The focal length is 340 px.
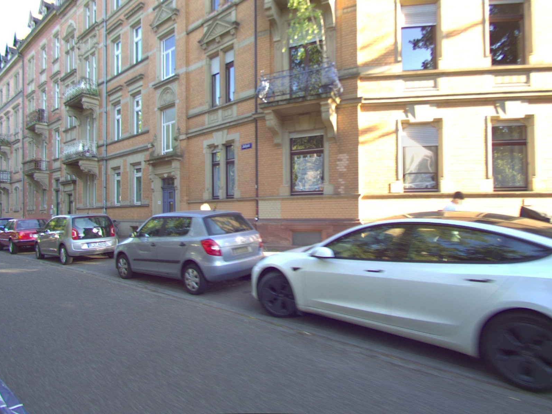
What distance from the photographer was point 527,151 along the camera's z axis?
10601mm

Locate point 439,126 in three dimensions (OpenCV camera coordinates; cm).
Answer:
(495, -239, 1071)

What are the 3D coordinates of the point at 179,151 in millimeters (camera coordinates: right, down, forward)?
(-4231, -2373, 14958)

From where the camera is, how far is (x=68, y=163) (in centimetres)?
2054

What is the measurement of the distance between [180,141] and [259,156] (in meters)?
4.80

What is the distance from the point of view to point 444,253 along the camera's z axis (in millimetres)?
3603

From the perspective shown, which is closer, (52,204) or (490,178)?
(490,178)

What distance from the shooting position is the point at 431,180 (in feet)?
35.7

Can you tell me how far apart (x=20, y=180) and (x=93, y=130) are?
1516 centimetres

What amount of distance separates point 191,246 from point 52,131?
25688 mm

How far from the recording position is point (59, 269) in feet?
29.5

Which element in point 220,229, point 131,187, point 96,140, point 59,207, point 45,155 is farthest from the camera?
point 45,155

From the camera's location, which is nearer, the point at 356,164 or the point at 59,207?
the point at 356,164

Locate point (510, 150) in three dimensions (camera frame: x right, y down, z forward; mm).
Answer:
(7200, -1691, 10934)

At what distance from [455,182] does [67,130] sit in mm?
24908

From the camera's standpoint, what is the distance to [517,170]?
431 inches

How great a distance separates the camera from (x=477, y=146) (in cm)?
1052

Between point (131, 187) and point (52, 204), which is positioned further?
point (52, 204)

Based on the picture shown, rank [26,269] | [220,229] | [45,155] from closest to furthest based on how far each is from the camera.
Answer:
1. [220,229]
2. [26,269]
3. [45,155]

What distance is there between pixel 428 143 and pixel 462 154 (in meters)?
1.00

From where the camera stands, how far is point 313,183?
11.5m

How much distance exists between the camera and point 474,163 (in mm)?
10486

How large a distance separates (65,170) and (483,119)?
72.3ft
